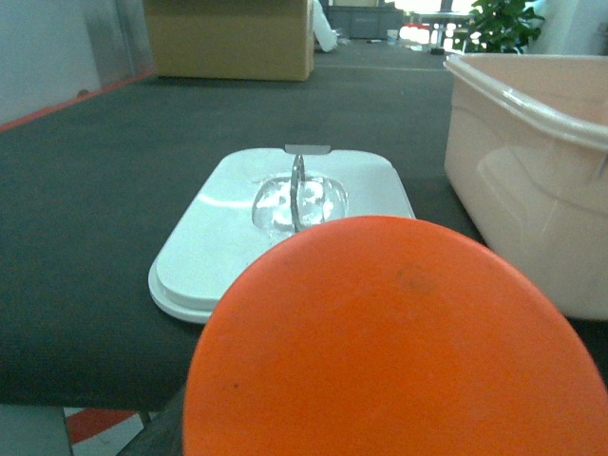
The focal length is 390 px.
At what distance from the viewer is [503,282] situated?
73 mm

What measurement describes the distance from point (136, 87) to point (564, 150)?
108.5 cm

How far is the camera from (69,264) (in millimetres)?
342

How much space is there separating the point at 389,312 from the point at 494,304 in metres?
0.019

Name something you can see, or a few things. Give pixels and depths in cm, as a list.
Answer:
- big round orange capacitor (399,342): 6.5 cm

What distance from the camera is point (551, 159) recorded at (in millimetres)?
233

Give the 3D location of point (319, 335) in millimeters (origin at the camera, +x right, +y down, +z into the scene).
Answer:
(1, 17, 66)

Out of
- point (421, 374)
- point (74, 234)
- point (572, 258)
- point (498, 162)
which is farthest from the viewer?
point (74, 234)

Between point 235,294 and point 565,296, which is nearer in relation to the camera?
point 235,294

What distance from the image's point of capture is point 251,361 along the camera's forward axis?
0.211 feet

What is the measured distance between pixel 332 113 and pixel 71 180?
20.38 inches

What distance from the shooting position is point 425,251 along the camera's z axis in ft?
0.254

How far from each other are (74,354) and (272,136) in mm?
499

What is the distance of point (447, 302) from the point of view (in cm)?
7.0

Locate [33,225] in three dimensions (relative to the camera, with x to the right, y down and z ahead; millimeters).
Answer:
(-290, -12, 398)

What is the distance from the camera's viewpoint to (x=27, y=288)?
0.313 m

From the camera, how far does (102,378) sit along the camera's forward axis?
0.260 meters

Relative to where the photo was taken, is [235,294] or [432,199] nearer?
[235,294]
